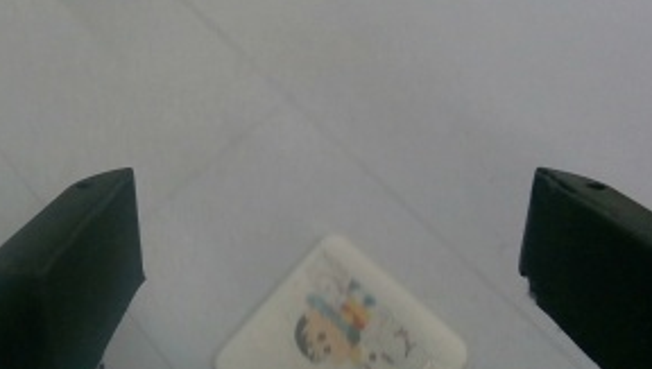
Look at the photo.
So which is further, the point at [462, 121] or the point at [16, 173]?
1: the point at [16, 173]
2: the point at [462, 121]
2

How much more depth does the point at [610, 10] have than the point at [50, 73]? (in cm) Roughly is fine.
4 cm

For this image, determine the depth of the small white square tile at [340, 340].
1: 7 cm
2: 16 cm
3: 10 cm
2

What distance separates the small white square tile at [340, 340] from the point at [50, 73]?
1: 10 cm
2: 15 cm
2

